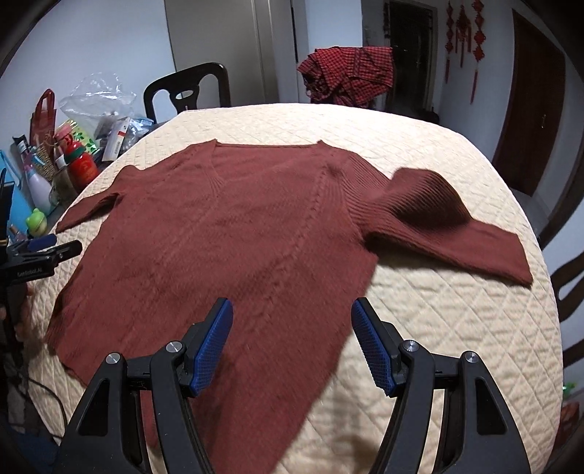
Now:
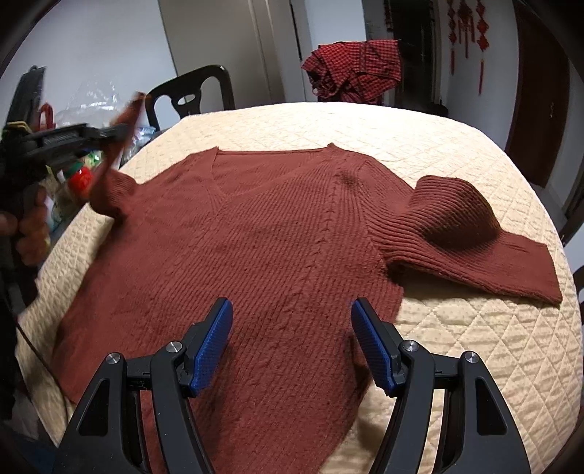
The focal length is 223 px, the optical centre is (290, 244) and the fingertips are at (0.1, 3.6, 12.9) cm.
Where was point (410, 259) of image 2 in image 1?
[383, 231]
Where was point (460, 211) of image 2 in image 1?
[429, 196]
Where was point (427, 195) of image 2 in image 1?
[400, 183]
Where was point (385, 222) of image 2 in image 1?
[363, 203]
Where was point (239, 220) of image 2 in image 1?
[237, 200]
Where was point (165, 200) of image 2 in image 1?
[167, 183]
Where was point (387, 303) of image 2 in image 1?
[364, 267]
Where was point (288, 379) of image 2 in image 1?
[279, 326]
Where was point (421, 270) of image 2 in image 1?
[393, 241]
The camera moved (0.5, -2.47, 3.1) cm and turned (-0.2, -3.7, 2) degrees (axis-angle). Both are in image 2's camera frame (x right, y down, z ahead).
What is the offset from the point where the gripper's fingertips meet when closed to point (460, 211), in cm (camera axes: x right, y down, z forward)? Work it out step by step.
Match in image 1: (429, 196)
Lens distortion: too large to triangulate
Depth by eye ≈ 13.4 cm
Right of the camera ≈ 13.1 cm
Down from the camera ≈ -2.5 cm
Offset = (right, down, depth) − fingertips = (13.1, -2.5, 13.4) − (0.1, 3.6, 12.9) = (13.0, -6.1, 0.5) cm
Between the fingers? no
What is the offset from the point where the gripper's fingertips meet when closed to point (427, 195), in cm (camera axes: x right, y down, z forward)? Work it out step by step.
Match in image 1: (400, 183)
Lens distortion: too large to triangulate
Depth by eye ≈ 15.7 cm
Right of the camera ≈ 11.4 cm
Down from the camera ≈ -4.0 cm
Offset = (right, down, depth) − fingertips = (11.4, -4.0, 15.7) − (0.1, 3.6, 12.9) = (11.3, -7.6, 2.8) cm
Between the fingers? no
